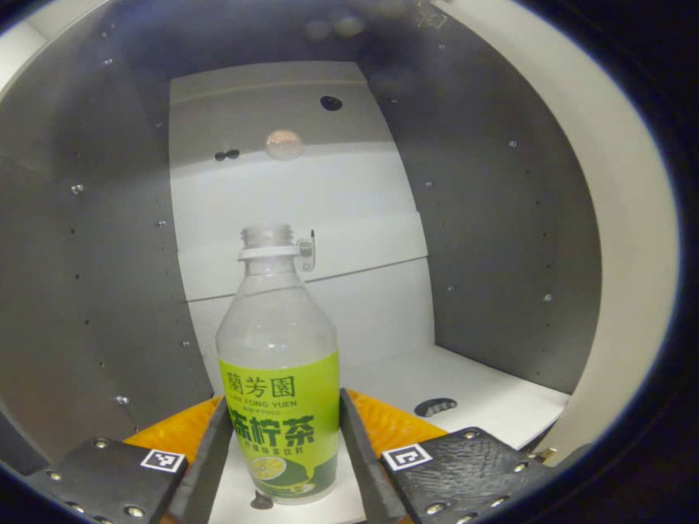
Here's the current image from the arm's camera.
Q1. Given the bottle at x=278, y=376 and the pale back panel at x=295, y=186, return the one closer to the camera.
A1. The bottle.

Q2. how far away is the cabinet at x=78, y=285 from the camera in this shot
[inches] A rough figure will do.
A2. Approximately 4 in.

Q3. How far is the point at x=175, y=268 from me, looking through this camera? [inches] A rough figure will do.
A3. Approximately 11 in.

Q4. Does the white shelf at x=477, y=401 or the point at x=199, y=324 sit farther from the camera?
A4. The point at x=199, y=324.

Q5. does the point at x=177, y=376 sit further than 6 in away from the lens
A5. Yes.

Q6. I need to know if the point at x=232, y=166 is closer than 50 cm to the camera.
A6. Yes.

